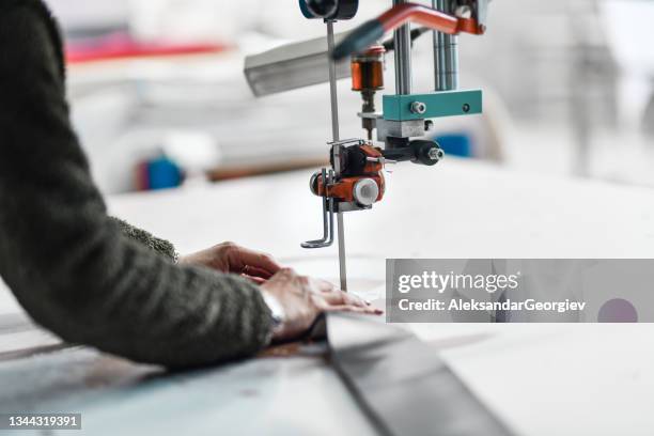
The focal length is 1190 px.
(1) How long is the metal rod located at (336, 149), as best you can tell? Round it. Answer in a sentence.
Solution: It's about 0.4 m long.
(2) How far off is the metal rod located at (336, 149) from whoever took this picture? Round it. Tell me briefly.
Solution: Somewhere near 1.7 m.
